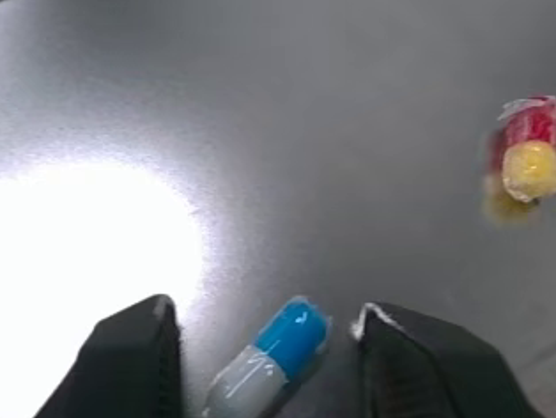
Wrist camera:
Would you say the blue-white capsule located at (270,360) sits under 51 millimetres away from the camera?
Answer: No.
Camera distance of the red-yellow capsule located at (526,153)? Roughly is fine. Don't use digits.
Answer: One hundred sixteen millimetres.
Between the spot at pixel (466,6) and the spot at pixel (457,231), which is at greater depth?
Answer: The spot at pixel (466,6).
How far does the camera sit from the spot at pixel (438,381)? Roughly is fine. Don't use digits.
Answer: Seventy-three millimetres.
Give the depth of the spot at pixel (243,38) relative to the camera. Roughly is fine. Don't use digits.
Answer: One hundred thirty millimetres.
